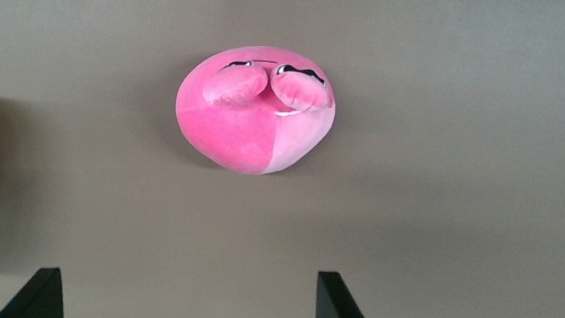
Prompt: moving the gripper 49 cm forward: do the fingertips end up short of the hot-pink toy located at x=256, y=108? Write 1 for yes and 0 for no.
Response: 0

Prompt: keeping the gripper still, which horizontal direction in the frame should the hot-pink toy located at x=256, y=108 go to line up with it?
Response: left

